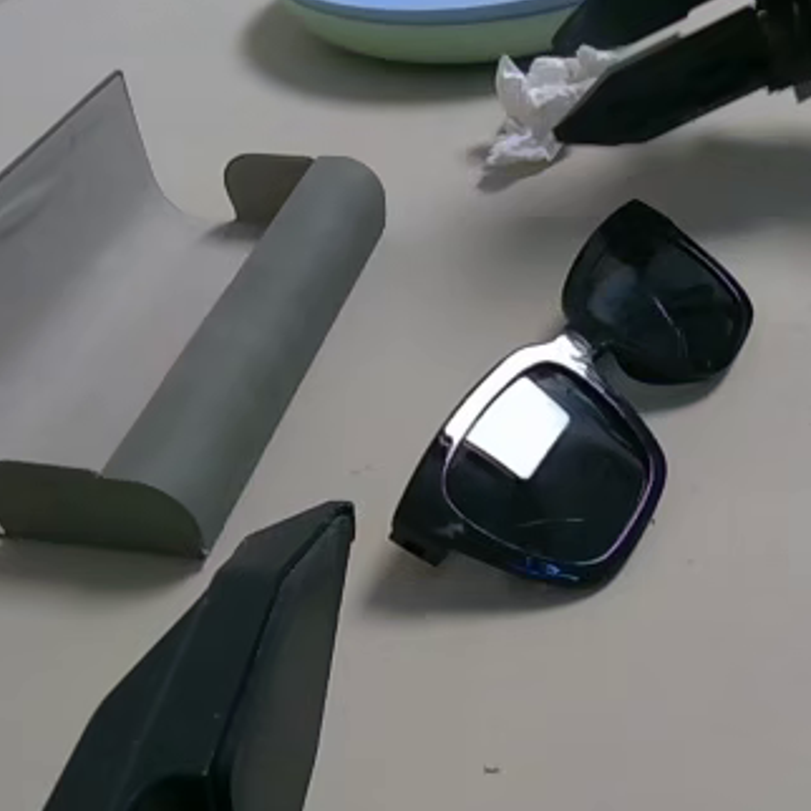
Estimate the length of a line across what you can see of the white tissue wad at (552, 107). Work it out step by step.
Physical size ~ 3.7 cm
Opposite edges: (546, 161), (558, 59)
Size in the image = sqrt((558 - 546)**2 + (161 - 59)**2) = 103 px
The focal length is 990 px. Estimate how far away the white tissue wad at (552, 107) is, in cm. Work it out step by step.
Distance = focal length * physical size / size in the image = 990 * 3.7 / 103 = 35.6 cm
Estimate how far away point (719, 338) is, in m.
0.28
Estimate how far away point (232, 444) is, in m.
0.25
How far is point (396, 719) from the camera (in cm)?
21.7
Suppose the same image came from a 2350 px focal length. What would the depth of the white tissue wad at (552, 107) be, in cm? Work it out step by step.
Distance = focal length * physical size / size in the image = 2350 * 3.7 / 103 = 84.4 cm
